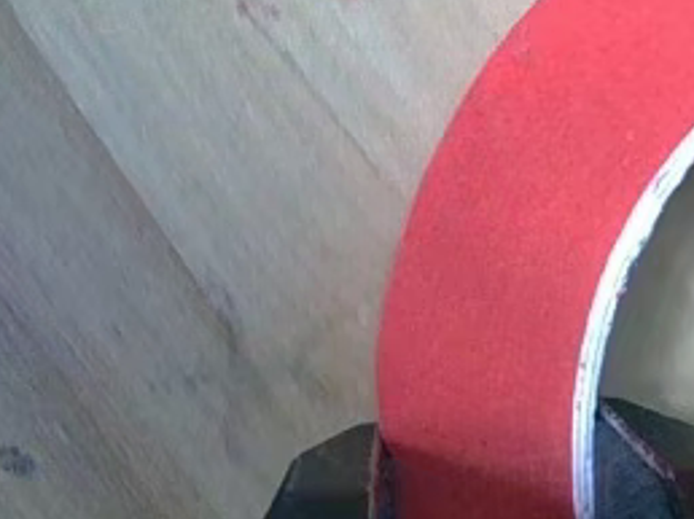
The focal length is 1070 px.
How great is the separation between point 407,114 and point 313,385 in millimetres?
30

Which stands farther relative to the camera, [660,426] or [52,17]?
[52,17]

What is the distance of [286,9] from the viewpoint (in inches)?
4.42

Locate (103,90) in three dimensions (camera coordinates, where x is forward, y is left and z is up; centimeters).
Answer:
(11.1, 2.5, 1.7)

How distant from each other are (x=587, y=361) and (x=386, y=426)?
0.062 feet

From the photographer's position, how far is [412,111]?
0.368 feet

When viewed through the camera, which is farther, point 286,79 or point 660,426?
point 286,79

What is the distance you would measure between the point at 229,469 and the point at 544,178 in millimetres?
44

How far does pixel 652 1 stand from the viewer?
9.7cm

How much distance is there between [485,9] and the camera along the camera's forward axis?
0.11 meters

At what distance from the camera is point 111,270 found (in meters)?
0.11

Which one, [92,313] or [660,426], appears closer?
[660,426]

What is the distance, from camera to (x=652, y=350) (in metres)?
0.10

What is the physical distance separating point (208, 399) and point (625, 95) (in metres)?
0.05

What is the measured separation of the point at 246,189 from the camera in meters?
0.11

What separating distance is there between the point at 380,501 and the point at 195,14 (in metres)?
0.06

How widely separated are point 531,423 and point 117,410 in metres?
0.04

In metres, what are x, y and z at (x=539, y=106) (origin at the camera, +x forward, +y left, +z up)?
(0.096, -0.017, 0.014)

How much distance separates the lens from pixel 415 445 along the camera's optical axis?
9.4 cm

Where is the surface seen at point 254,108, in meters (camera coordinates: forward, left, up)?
(0.112, 0.009, 0.015)

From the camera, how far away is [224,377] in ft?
0.36
